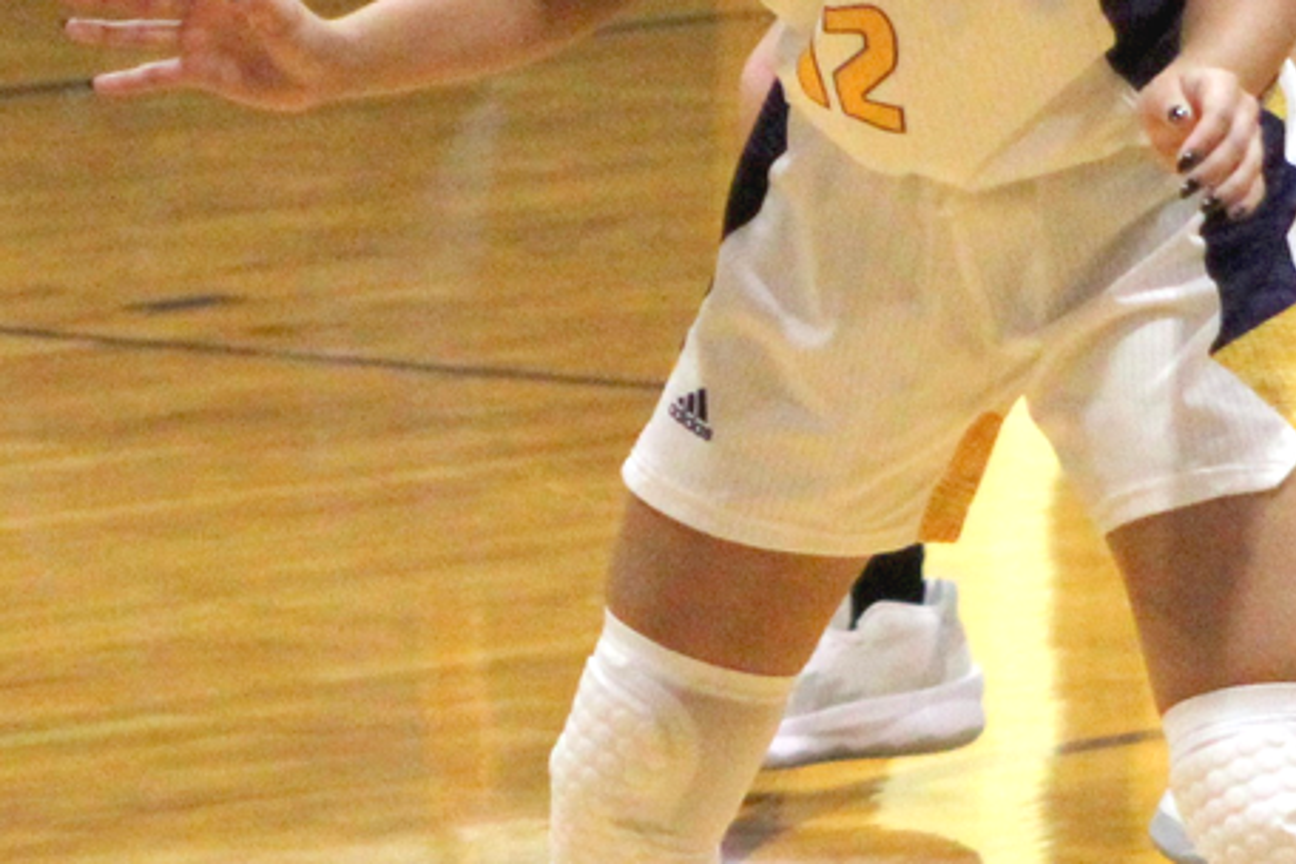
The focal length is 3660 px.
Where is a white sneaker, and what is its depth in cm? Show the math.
Pixel: (885, 686)
Endpoints: (765, 760), (967, 643)
Span in the image = sqrt((967 - 765)^2 + (760 - 643)^2) = 233 px
Actual span: about 22.5 cm
Distance = focal length * actual span / span in the image = 3660 * 22.5 / 233 = 353.4 cm
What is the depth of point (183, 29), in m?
2.811
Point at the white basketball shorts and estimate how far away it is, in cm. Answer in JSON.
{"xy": [973, 331], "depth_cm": 269.4}
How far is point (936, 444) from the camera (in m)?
2.735
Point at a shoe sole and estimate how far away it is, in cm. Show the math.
Pixel: (885, 726)
Endpoints: (768, 748), (984, 709)
Span in the image = sqrt((984 - 768)^2 + (748 - 709)^2) = 219 px
Actual span: about 21.1 cm
Distance = focal length * actual span / span in the image = 3660 * 21.1 / 219 = 352.6 cm
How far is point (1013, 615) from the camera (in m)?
3.825
